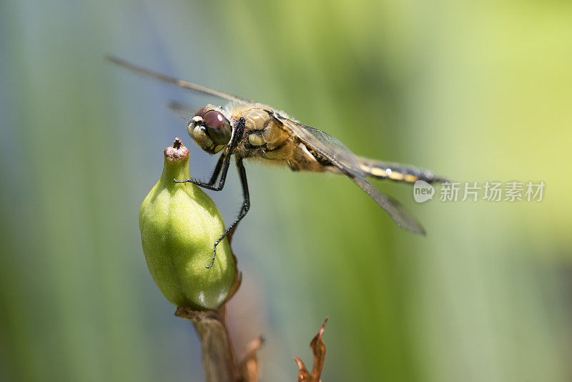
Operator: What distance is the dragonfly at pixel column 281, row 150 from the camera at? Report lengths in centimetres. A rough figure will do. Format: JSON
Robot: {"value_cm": 14}
